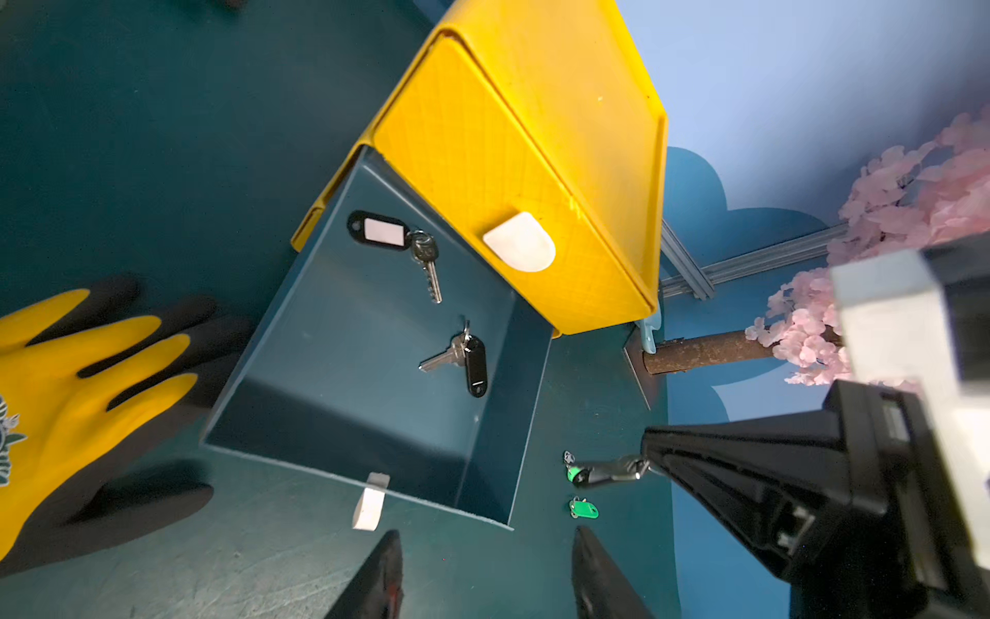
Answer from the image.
> If I wanted my jaws lined up with the white-labelled key @ (397, 236), how far would I slide sideways?
2.6 inches left.
> If I wanted my jaws lined up with the black-tagged key @ (472, 359), how far would I slide sideways?
0.5 inches left.
> If I wanted my jaws lined up with the dark-tagged key @ (610, 471), how far would I slide sideways?
2.7 inches right.
> If I wanted my jaws lined up with the drawer @ (514, 429), how far would I slide sideways?
0.8 inches right.
> If I wanted my jaws lined up with the yellow box @ (509, 134), how far would I slide sideways?
0.4 inches right.
> From the wrist camera's point of view, how high or low is the white-labelled key @ (397, 236) relative to the gripper's aim?
1.2 inches up.
